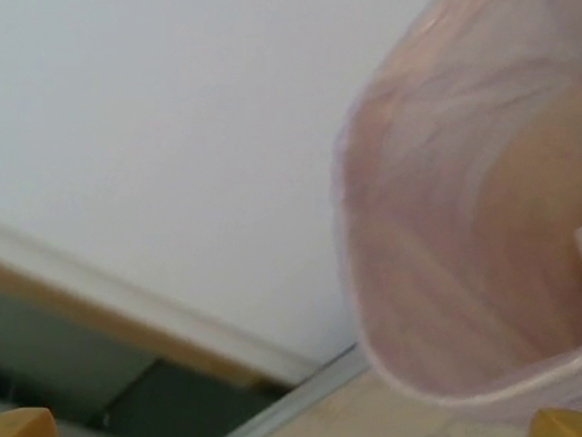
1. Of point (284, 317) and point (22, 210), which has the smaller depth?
point (22, 210)
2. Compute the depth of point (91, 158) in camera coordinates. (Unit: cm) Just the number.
65.6
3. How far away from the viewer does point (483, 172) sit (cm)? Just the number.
40.6
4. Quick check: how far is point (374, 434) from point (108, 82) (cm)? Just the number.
47.2
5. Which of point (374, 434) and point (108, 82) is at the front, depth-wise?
point (108, 82)
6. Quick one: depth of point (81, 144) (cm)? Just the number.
64.2
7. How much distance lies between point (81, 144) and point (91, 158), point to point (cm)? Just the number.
2.0
